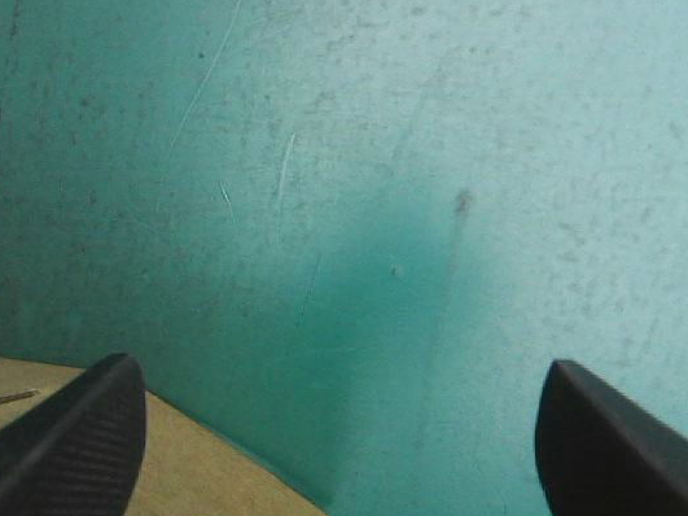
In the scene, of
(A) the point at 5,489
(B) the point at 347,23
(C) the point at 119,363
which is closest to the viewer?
(A) the point at 5,489

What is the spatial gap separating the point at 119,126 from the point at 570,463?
21.7 cm

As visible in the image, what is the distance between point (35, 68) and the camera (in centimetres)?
26.0

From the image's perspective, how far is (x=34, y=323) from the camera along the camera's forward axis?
0.887 feet

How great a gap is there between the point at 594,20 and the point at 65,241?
0.23 m

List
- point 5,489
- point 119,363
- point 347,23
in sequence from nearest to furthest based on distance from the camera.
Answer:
point 5,489, point 119,363, point 347,23

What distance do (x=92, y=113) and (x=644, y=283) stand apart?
0.23 m

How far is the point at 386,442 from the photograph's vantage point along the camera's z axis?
0.859 feet

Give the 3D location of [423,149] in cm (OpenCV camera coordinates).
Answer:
(3.1, -4.2, 25.0)

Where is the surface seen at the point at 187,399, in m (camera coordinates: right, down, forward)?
(-0.065, 0.059, 0.267)

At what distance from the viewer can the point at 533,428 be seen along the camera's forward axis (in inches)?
10.08

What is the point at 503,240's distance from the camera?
25.0cm

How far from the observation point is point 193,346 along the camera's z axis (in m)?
0.27

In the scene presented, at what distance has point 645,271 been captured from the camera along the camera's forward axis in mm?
247

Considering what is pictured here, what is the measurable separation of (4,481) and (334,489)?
0.20 metres

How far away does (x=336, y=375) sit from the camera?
0.856 ft

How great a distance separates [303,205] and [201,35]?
0.08 meters

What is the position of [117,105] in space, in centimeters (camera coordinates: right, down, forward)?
(-9.3, -6.2, 25.9)

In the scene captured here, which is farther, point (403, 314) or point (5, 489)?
point (403, 314)

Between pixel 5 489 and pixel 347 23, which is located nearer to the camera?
pixel 5 489

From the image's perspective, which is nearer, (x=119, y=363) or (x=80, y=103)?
(x=119, y=363)

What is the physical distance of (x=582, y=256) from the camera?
0.815 ft

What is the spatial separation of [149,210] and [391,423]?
131 millimetres
